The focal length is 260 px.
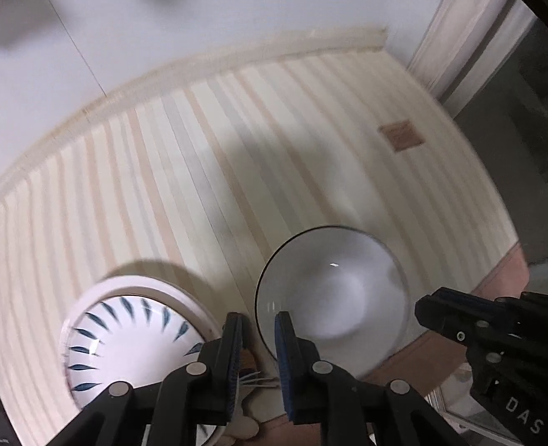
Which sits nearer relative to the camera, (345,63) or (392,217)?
(392,217)

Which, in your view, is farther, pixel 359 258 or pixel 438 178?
pixel 438 178

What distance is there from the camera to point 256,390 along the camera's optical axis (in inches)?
8.68

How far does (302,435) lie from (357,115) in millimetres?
423

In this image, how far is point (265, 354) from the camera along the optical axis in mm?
234

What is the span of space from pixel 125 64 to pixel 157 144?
0.14m

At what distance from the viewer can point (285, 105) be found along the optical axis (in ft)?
1.11

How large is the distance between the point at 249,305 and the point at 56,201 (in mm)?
317

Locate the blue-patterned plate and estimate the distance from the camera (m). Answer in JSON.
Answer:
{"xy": [129, 345], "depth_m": 0.208}

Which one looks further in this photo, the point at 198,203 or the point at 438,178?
the point at 438,178

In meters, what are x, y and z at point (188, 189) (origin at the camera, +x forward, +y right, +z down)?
(0.286, -0.099, -0.041)

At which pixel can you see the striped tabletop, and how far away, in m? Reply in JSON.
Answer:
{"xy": [170, 178], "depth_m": 0.290}

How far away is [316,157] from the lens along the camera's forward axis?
31.1cm

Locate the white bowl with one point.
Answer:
(330, 299)

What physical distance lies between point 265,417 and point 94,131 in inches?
17.99

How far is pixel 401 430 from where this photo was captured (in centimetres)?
4.2

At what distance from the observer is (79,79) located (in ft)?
0.75

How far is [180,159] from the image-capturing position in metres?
0.30

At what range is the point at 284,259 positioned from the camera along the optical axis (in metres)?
0.17

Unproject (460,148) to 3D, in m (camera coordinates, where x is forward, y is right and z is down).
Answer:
(0.349, 0.330, -0.142)
